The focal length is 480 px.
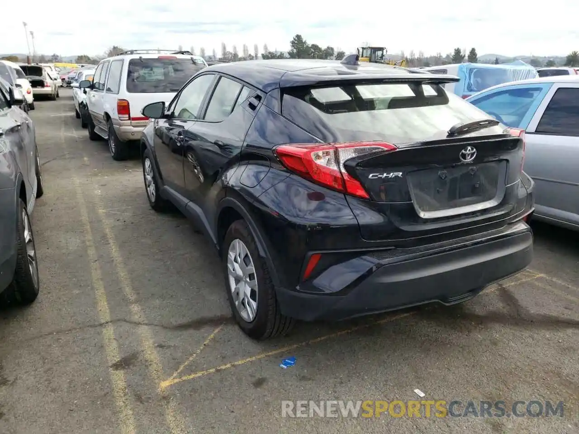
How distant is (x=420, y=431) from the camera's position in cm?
237

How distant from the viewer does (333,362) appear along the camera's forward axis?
115 inches

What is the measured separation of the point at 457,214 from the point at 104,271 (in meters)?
3.04

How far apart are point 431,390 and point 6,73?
18.5 metres

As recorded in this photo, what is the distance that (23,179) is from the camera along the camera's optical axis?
3.90 meters

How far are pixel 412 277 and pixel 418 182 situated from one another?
51 cm

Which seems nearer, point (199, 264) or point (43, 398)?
point (43, 398)

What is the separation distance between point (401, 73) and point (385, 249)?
1344 mm

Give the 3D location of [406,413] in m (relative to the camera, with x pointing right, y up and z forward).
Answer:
(0.61, -1.03, 2.49)

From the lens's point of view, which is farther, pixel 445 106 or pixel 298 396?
pixel 445 106

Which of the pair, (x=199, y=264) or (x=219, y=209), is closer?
(x=219, y=209)

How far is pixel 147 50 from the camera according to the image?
917 centimetres

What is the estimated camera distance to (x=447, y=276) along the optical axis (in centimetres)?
256

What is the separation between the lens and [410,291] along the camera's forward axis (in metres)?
2.48

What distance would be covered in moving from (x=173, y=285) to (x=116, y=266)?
72cm

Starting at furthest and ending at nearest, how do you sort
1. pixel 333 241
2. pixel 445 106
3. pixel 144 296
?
pixel 144 296, pixel 445 106, pixel 333 241

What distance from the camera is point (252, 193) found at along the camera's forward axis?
9.10 feet

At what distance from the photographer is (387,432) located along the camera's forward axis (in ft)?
7.77

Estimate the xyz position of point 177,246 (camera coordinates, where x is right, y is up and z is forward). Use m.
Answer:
(-1.13, -0.29, 4.78)

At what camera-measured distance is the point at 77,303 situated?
3.61m

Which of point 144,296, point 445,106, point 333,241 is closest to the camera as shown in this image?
point 333,241

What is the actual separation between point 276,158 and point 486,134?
49.0 inches

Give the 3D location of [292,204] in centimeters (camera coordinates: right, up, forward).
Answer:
(2, 7, 251)
